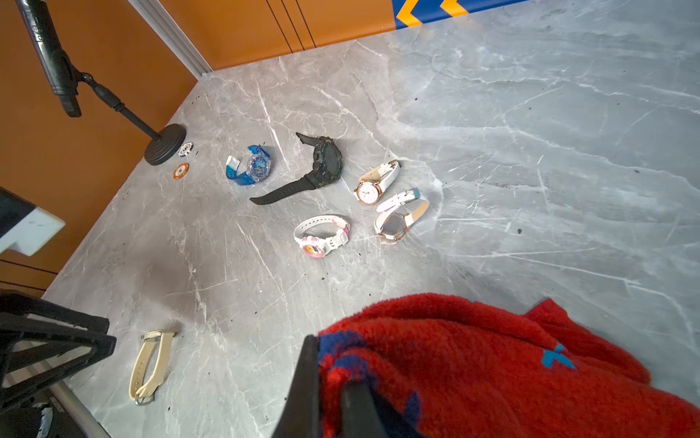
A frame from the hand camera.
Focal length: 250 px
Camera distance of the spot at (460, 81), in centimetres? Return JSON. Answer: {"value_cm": 35.6}
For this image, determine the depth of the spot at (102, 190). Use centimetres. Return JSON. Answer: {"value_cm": 58.6}
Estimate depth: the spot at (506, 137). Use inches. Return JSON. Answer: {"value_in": 11.4}
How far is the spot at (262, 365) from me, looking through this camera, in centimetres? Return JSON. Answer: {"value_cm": 27.1}
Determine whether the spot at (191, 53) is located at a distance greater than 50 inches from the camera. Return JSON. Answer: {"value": false}
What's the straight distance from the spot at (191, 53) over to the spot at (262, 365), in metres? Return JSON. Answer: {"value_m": 0.840}
